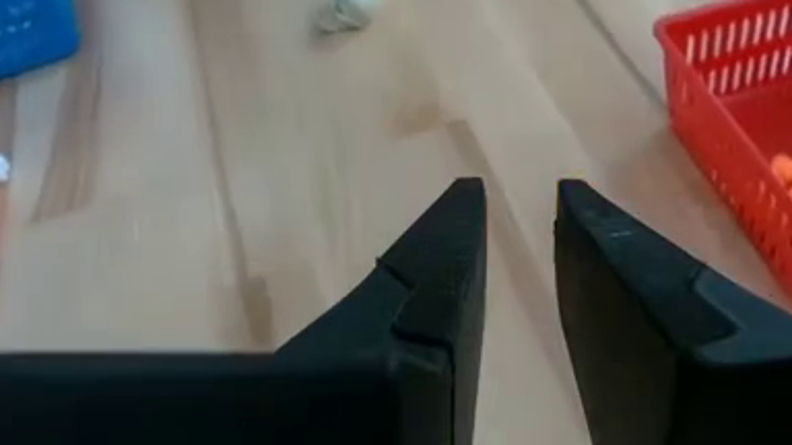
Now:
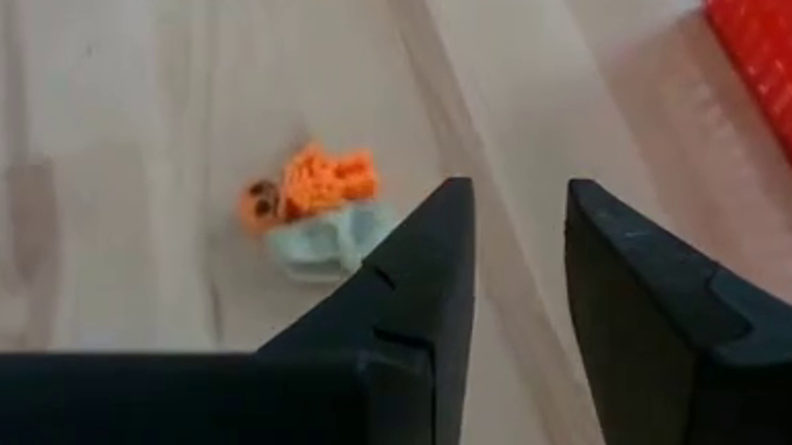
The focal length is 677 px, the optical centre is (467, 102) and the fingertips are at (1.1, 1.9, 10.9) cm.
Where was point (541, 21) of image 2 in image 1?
[560, 150]
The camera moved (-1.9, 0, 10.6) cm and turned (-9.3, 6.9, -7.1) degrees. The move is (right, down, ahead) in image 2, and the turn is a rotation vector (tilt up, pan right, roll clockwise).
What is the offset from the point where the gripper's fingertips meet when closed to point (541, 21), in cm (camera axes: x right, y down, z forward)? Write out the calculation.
In image 1: (560, 150)
Lens distortion: small
Corrected for the turn = (560, 150) rotated by (9.3, -6.9, 7.1) degrees = (478, 46)
Shift in x = 478 - 541 = -63 px
Pixels from centre = 478 - 467 = 11 px
Depth = (focal length * move right - pixels from centre * move ahead) / shift = (677 * (-1.9) - 11 * 10.6) / (-63) = (-1286.3 - 116.6) / (-63) = -1402.9 / (-63) = 22.3 cm
Right of the camera = (x - centre x) * depth / focal length = (541 - 467) * 22.3 / 677 = 2.4 cm
Down from the camera = (y - centre y) * depth / focal length = (21 - 102) * 22.3 / 677 = -2.7 cm
Offset = (right, down, depth) - fingertips = (2.4, -2.7, 22.3) - (1.1, 1.9, 10.9) = (1.3, -4.6, 11.4) cm
If I closed now, would that point be between the fingertips? no
